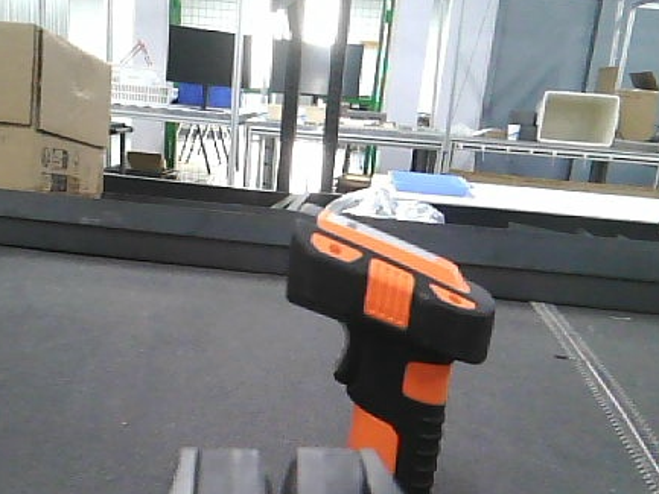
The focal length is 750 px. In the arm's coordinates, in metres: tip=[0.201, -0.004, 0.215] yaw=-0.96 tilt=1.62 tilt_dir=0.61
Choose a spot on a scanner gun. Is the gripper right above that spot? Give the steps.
Scanner gun: at (399, 342)
Where the gripper would land: (280, 490)
Gap right in the image ≈ 0.063 m
Gap up in the image ≈ 0.219 m
Image right, in the arm's axes = (cos(yaw), sin(yaw)) = (cos(-0.96), sin(-0.96)) = (0.574, -0.819)
Image up, in the arm's axes = (-sin(yaw), cos(yaw)) = (0.819, 0.574)
Move = gap right * image right + gap up * image up = 0.063 * (0.574, -0.819) + 0.219 * (0.819, 0.574) = (0.216, 0.074) m
Goal = tip + move = (0.201, -0.004) + (0.216, 0.074) = (0.417, 0.070) m
Length of the move = sqrt(0.216^2 + 0.074^2) = 0.228 m
Lined up (within 0.02 m)? 0.228 >= 0.02, so no
